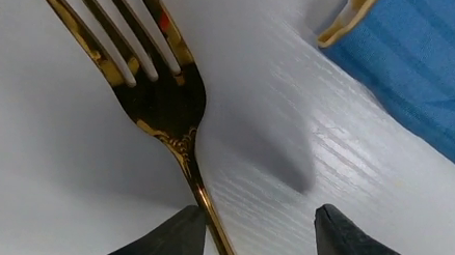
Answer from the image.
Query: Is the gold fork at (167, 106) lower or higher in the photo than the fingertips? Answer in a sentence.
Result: The gold fork at (167, 106) is higher in the photo.
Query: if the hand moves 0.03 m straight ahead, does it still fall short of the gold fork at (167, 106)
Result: no
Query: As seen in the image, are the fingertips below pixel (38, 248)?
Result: No.
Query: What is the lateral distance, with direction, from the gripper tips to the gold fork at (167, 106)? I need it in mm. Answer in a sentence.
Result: The off-center distance of the gold fork at (167, 106) from the gripper centerline is 27 mm left.
